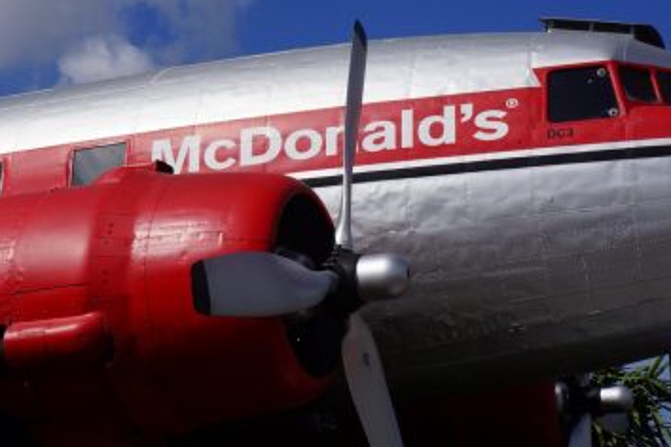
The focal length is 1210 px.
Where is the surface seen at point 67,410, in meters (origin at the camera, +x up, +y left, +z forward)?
(-1.23, 1.76, 7.95)

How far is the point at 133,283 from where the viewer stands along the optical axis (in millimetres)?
7805

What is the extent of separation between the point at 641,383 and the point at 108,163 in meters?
13.5

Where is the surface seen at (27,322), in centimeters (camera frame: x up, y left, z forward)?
(-65, 202, 792)

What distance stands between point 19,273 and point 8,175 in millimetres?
3148

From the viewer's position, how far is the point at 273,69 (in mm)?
10924

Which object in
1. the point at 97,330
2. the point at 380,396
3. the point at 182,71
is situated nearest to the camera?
the point at 97,330

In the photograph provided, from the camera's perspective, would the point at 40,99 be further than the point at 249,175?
Yes

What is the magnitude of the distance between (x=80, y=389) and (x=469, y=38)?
505cm

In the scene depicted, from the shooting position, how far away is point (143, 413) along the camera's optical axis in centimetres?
793

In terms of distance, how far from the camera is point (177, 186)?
8.28 metres

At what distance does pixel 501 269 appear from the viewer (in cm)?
975

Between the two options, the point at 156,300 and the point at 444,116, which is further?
the point at 444,116

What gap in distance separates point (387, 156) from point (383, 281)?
2.07m

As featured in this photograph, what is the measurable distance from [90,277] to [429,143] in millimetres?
3364

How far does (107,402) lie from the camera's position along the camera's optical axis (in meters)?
7.90

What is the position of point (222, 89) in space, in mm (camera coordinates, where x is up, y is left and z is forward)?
(1196, 1009, 10805)

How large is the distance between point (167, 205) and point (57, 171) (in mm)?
3009

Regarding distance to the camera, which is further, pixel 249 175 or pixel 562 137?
pixel 562 137

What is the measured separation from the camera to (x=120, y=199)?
26.9 ft

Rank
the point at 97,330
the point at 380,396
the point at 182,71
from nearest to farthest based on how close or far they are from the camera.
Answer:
1. the point at 97,330
2. the point at 380,396
3. the point at 182,71

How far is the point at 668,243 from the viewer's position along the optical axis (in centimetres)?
951

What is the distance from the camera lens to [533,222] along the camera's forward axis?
9669 millimetres
